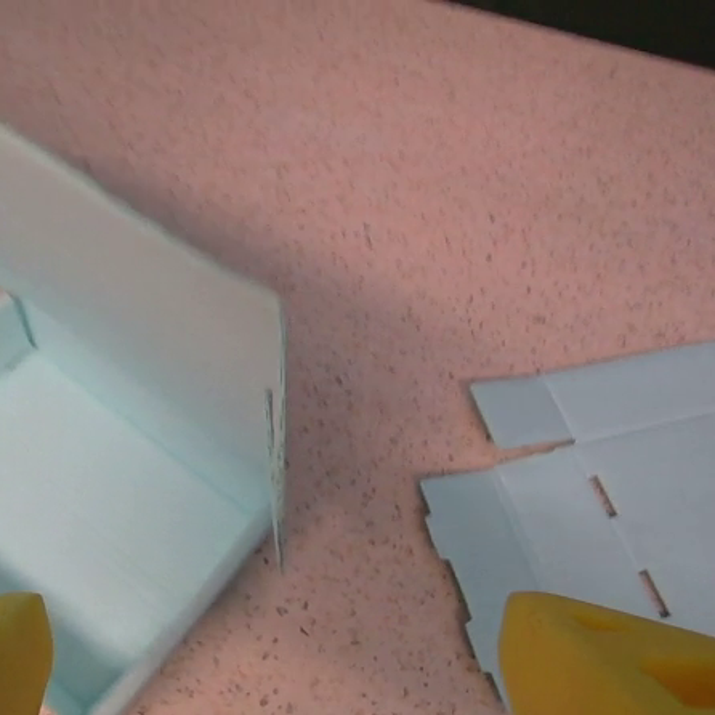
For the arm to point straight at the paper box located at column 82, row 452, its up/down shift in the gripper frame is 7.7 cm down.
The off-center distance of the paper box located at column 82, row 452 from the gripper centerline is 8.4 cm to the left.
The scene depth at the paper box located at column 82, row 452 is 28.2 cm.
